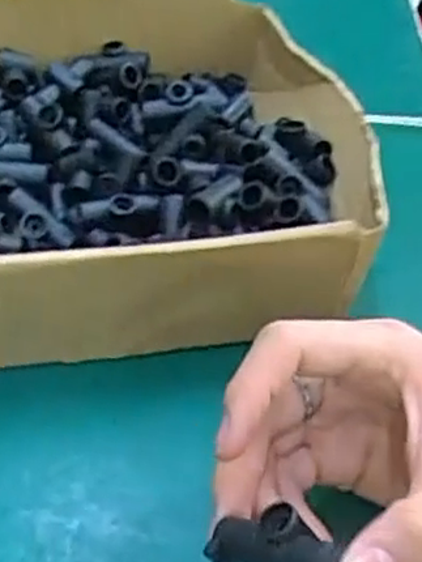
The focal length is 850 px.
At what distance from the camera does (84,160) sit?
43.0 cm

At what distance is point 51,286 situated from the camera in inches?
12.96

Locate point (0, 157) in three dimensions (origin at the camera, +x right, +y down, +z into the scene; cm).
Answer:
(-10.6, -6.3, 42.0)

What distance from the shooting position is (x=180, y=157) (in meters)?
0.424

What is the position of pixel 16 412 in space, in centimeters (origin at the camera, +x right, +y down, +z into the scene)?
(-8.3, 5.6, 35.4)

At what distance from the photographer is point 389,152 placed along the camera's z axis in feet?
1.782

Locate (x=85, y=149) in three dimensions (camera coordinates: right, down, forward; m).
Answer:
(-0.065, -0.068, 0.431)

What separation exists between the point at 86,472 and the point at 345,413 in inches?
4.18

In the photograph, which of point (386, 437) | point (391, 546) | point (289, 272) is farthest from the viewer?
point (289, 272)

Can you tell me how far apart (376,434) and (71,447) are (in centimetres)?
12.2

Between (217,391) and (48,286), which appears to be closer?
(48,286)

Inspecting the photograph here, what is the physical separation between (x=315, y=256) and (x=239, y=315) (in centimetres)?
4.6

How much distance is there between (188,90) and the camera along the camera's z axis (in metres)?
0.440

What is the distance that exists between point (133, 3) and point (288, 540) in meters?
0.331

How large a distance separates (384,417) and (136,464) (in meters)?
0.101

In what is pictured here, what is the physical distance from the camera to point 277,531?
258 millimetres

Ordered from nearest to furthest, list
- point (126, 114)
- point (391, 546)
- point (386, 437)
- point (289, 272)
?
point (391, 546)
point (386, 437)
point (289, 272)
point (126, 114)

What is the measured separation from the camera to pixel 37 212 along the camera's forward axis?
411 millimetres

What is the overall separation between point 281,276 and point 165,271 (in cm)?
5.3

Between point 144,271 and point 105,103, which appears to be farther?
point 105,103

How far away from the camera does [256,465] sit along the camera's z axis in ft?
0.958

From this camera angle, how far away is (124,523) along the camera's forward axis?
1.073ft

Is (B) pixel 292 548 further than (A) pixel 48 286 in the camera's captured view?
No
